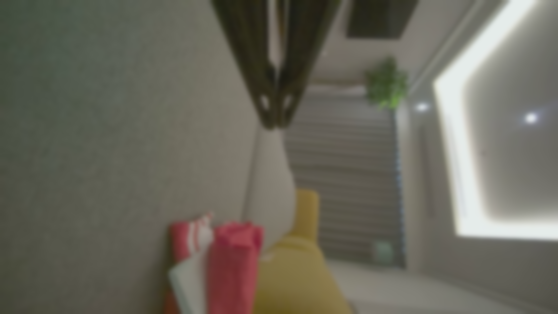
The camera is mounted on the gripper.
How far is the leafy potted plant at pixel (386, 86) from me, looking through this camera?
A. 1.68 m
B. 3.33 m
B. 3.33 m
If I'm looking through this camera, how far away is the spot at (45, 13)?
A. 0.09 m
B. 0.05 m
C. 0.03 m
A. 0.09 m
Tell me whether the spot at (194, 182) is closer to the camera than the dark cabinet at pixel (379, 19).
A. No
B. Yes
B. Yes
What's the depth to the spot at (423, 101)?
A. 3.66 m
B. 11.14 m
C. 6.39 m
A. 3.66 m
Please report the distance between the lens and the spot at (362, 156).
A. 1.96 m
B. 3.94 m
B. 3.94 m
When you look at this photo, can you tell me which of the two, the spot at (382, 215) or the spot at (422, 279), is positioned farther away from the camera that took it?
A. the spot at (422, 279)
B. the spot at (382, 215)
B. the spot at (382, 215)
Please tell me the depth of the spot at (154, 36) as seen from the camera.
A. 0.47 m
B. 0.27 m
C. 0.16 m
C. 0.16 m
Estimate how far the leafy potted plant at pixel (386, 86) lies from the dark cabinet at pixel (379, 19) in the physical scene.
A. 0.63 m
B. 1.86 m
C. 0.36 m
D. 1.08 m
D. 1.08 m
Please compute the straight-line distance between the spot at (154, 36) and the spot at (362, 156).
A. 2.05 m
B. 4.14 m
B. 4.14 m
